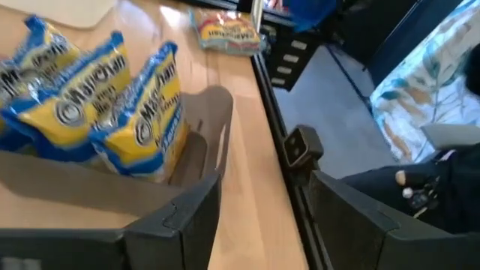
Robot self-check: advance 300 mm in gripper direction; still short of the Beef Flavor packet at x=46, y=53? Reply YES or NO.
NO

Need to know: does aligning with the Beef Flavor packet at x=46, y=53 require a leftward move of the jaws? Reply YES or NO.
YES

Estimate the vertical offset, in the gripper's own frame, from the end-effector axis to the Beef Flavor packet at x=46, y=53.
up: 53 mm

